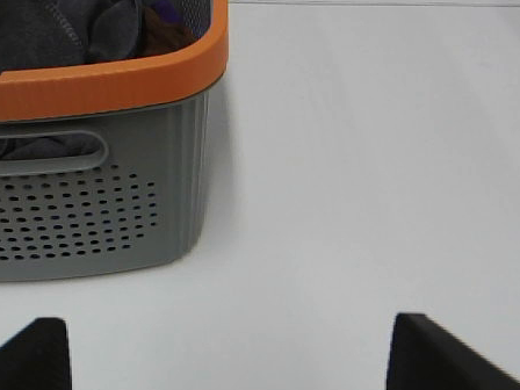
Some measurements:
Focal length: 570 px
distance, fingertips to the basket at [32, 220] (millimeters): 274
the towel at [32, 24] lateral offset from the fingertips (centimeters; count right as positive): -14
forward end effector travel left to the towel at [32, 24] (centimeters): 34
